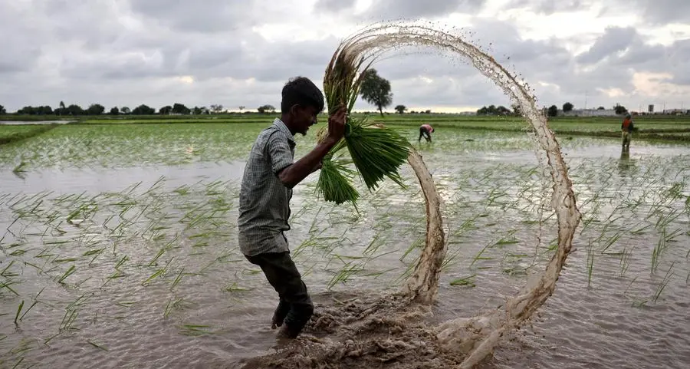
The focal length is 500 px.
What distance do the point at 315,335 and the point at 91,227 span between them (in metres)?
4.02

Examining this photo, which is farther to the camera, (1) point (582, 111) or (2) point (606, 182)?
(1) point (582, 111)

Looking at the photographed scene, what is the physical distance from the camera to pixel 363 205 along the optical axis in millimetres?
7133

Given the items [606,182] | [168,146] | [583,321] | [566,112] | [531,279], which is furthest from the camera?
[566,112]

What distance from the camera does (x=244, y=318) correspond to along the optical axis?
3436mm

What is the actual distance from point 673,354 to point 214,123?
126ft

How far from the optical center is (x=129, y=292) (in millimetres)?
3902

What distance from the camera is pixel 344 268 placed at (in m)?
4.41

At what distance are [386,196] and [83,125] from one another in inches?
1367

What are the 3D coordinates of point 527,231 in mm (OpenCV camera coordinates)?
(2071, 532, 5633)

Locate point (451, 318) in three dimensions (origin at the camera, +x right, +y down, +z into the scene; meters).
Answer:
(0.73, 0.92, 3.38)

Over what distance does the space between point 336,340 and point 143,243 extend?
3.07 meters

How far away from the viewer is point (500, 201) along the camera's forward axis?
7.25 metres

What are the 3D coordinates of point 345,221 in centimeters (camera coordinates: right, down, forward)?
(0, 46, 623)

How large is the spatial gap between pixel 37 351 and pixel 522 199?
6.37 m

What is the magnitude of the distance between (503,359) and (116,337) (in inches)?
93.3

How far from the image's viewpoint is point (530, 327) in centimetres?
322

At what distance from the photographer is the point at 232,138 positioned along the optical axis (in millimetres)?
22047

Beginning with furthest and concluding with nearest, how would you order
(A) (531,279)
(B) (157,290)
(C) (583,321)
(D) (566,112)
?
(D) (566,112) → (B) (157,290) → (C) (583,321) → (A) (531,279)

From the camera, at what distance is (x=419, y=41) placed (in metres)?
2.85

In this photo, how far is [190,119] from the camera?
165 ft

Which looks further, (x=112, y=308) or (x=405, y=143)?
(x=112, y=308)

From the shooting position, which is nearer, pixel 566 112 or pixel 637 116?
pixel 637 116
